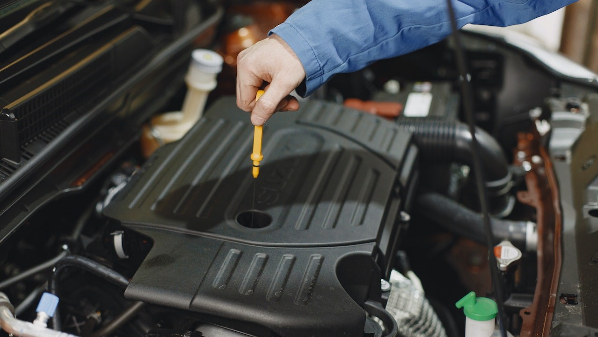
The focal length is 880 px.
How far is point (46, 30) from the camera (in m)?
1.208
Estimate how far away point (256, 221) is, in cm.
108.9
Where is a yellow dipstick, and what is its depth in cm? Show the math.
Pixel: (257, 144)
Edge pixels: (256, 177), (259, 90)
Size in pixels = √((259 - 256)² + (177 - 90)²) = 87 px
True size ≈ 10.2 cm
Depth = focal length · true size / size in pixels = 880 · 10.2 / 87 = 103.2 cm
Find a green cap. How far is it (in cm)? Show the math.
Pixel: (477, 307)
Edge pixels: (457, 302), (497, 312)
Size in pixels = √((497 - 457)² + (312 - 302)²) = 41 px
True size ≈ 4.8 cm
Depth = focal length · true size / size in pixels = 880 · 4.8 / 41 = 103.0 cm
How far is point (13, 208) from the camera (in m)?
1.045
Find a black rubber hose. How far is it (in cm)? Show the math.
Pixel: (468, 220)
Edge pixels: (415, 203), (526, 240)
Size in pixels = √((526 - 415)² + (240 - 203)²) = 117 px
True size ≈ 17.3 cm
Depth = focal length · true size / size in pixels = 880 · 17.3 / 117 = 130.1 cm
